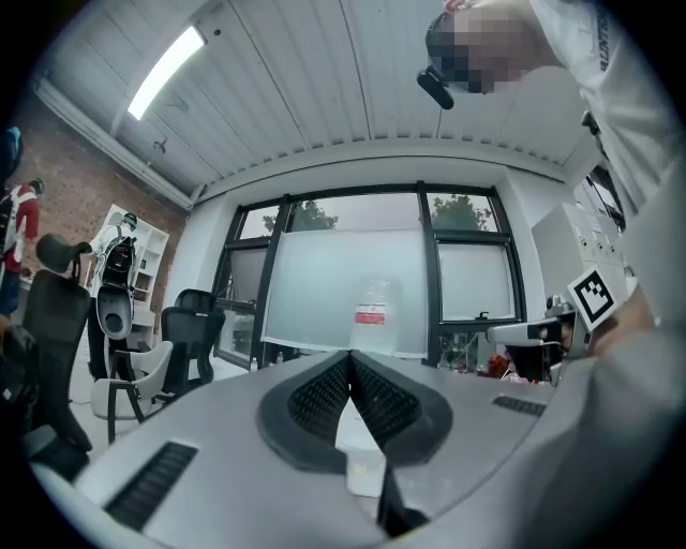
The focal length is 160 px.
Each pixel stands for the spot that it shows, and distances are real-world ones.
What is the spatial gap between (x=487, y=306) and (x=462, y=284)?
0.308 m

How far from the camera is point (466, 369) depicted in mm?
1135

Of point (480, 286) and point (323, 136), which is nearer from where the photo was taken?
point (480, 286)

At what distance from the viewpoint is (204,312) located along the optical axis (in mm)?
900

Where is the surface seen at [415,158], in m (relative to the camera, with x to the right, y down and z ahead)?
(0.693, -1.143, 1.343)

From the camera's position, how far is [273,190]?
75.44 inches

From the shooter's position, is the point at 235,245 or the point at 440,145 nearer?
the point at 440,145

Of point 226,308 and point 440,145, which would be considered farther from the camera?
point 226,308

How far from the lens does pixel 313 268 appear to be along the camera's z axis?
5.382 ft

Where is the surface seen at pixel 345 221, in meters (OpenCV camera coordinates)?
(-0.003, -0.568, 1.748)

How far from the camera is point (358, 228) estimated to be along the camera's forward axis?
1.638 metres

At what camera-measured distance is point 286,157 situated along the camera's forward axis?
65.63 inches

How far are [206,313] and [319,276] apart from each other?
103.3 centimetres

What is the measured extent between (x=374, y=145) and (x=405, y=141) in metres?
0.330

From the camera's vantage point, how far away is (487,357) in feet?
3.613

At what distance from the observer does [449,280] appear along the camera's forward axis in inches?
50.60

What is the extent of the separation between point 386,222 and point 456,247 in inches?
28.86

